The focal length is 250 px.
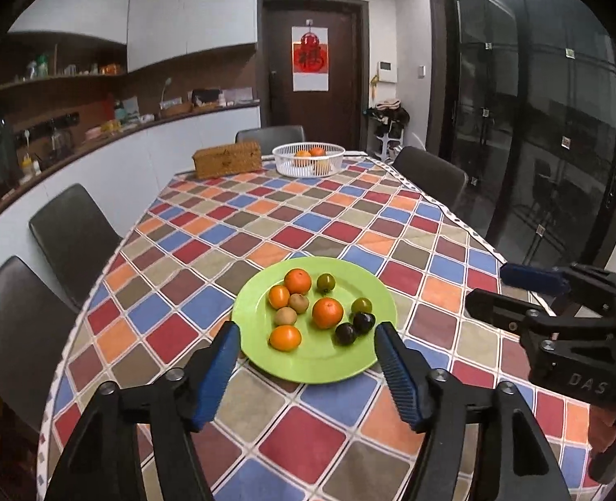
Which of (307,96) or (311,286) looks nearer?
(311,286)

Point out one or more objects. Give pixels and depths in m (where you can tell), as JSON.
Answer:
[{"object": "green plate", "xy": [367, 365], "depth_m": 0.255}, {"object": "white mesh basket", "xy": [309, 159]}, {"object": "woven box", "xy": [226, 158], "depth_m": 0.844}]

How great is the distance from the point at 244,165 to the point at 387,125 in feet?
5.062

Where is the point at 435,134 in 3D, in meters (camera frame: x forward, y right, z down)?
(1.619, 0.979, -0.908)

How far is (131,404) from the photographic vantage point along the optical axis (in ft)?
0.198

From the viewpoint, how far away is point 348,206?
2.076ft

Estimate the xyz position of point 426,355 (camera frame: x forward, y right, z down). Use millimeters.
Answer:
(279, 154, 133)

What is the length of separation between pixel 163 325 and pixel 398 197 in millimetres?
649

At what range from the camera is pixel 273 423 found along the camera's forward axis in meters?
0.217

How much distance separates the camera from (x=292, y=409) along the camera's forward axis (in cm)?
23.1

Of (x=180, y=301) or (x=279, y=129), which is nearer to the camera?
(x=180, y=301)

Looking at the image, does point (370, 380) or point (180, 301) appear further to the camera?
point (180, 301)

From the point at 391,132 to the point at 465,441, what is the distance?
2215 mm

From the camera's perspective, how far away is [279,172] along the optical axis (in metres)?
0.854

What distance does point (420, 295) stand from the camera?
1.211ft

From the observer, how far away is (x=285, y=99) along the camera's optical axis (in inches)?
79.85

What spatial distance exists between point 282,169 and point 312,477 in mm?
836

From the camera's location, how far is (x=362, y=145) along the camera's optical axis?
223.2 centimetres
